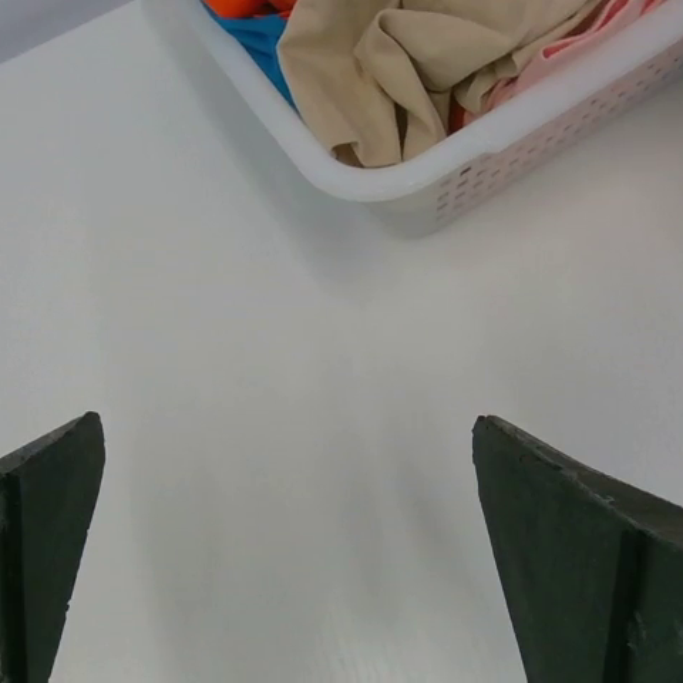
the white basket located at 495,137 fingertip range - 5.8 in
